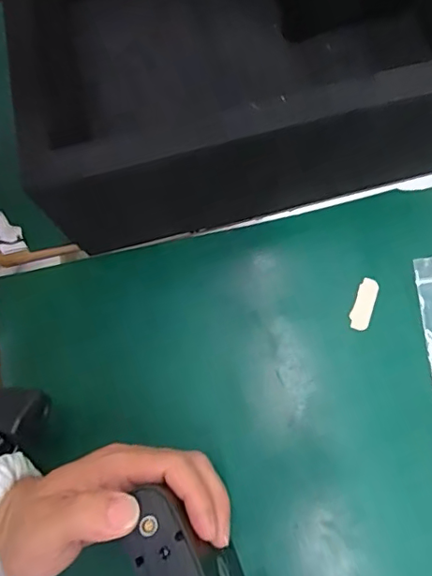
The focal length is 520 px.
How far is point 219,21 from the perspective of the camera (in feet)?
1.627

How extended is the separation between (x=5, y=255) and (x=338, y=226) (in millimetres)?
279

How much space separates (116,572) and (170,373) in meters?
0.171

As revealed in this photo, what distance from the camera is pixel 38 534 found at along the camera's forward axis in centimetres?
28.1

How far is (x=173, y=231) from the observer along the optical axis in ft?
1.439

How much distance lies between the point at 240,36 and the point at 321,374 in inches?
12.92

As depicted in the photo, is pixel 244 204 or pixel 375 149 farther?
pixel 244 204

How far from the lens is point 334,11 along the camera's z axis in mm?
452

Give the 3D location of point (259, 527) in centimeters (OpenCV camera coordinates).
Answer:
(3.3, 16.6, 37.2)

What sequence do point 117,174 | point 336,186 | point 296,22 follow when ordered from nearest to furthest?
point 117,174 → point 336,186 → point 296,22

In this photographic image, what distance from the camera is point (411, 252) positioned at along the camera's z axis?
39.5cm

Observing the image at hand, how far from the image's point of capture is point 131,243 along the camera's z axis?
0.443 metres

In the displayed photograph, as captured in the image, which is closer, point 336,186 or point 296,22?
point 336,186

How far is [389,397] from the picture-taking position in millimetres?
376

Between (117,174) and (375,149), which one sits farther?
(375,149)

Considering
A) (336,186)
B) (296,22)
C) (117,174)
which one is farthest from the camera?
(296,22)

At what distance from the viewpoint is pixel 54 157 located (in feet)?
1.134

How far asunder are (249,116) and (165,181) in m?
0.072

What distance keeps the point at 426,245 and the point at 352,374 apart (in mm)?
119

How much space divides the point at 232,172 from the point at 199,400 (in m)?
0.172

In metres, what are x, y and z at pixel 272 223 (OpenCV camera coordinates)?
(0.050, -0.055, 0.432)

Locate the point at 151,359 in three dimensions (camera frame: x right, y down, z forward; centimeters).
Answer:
(-4.7, 5.4, 42.4)

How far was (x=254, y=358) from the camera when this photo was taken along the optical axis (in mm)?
408
